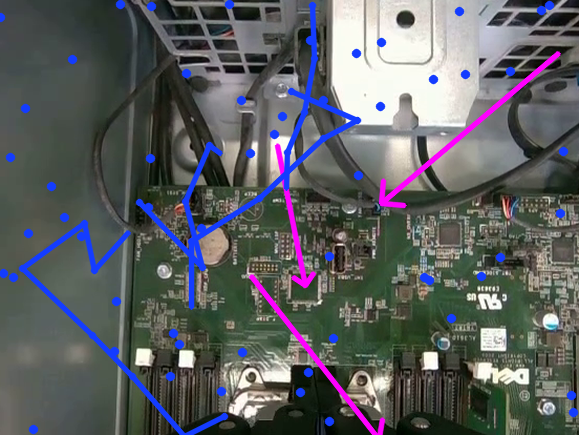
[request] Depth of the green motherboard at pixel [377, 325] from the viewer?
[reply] about 8.3 inches
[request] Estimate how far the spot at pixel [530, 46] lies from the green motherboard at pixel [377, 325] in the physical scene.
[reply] about 5.9 inches
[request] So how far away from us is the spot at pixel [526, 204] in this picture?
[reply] about 8.4 inches
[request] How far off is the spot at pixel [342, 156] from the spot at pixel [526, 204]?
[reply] about 4.6 inches
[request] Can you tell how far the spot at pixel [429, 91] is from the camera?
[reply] about 5.3 inches
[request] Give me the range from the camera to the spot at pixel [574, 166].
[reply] about 8.2 inches
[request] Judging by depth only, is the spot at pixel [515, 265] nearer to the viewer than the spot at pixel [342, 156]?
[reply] no
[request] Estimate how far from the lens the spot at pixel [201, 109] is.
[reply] about 9.4 inches
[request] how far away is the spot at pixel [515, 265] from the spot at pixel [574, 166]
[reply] about 2.3 inches
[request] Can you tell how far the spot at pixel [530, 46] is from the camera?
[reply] about 7.4 inches
